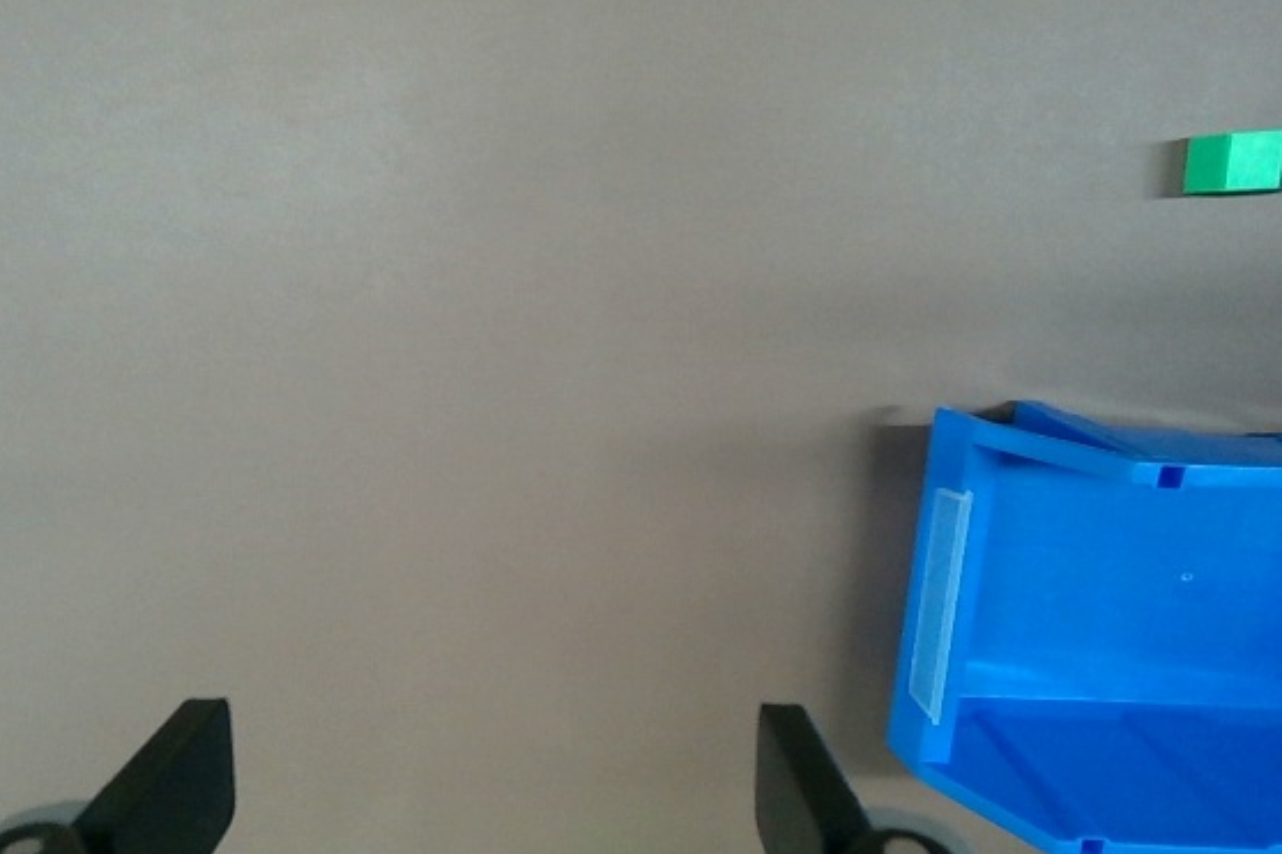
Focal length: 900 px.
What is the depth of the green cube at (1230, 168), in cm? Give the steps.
Physical span ≈ 3.6 cm
Edges: (1229, 133), (1231, 195)
Apparent span = √((1231 − 1229)² + (195 − 133)²) = 62 px
Distance = focal length × physical span / apparent span = 900 × 3.6 / 62 = 52.3 cm
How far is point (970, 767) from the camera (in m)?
0.573
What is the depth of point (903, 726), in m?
0.604
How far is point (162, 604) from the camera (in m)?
0.638
